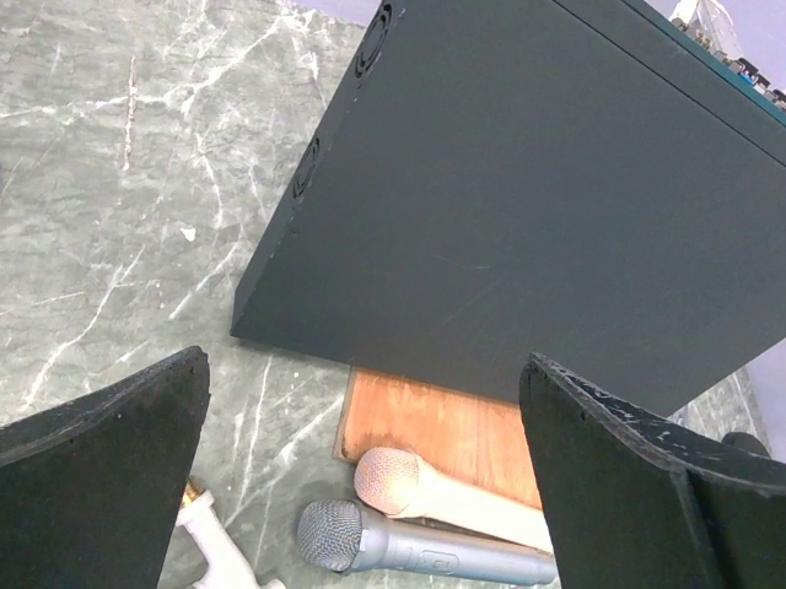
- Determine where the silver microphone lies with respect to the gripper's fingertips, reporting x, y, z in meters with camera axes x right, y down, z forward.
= (-0.015, 0.144, 0.201)
